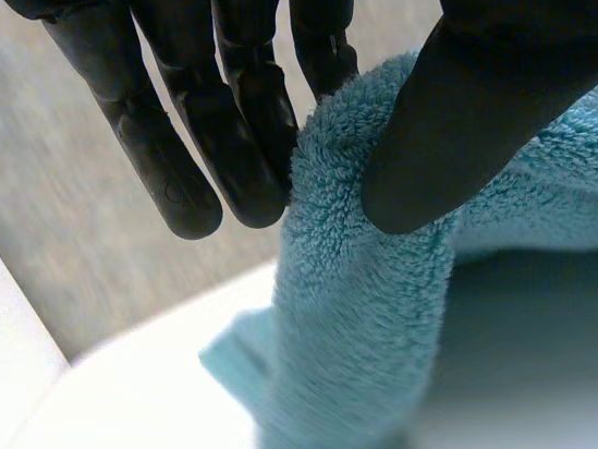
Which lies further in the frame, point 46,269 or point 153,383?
point 46,269

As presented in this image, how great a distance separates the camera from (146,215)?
61.4cm

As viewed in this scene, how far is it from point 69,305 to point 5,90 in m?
0.298

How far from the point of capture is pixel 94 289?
61.7cm

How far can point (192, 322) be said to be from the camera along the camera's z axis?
554 mm

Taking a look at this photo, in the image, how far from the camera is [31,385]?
19.93 inches

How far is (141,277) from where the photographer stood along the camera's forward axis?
0.626 meters

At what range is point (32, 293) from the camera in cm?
60.2

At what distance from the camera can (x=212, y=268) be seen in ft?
2.110

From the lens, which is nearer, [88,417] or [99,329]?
[88,417]

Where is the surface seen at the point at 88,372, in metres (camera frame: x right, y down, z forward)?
(-0.268, 0.188, 0.543)

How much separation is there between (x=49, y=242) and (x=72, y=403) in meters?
0.235

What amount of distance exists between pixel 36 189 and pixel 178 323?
0.265 m

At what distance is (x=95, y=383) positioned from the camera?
49.8 cm

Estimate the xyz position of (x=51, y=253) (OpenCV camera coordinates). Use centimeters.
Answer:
(-34.5, 4.0, 59.9)

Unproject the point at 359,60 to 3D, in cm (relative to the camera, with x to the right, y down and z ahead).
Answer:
(9.0, -24.3, 63.4)

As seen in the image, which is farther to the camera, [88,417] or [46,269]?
[46,269]

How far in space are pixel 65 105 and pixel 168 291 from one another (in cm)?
29.0

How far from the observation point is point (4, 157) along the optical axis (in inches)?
22.40

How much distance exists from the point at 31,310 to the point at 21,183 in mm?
172

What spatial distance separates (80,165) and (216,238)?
0.209 meters
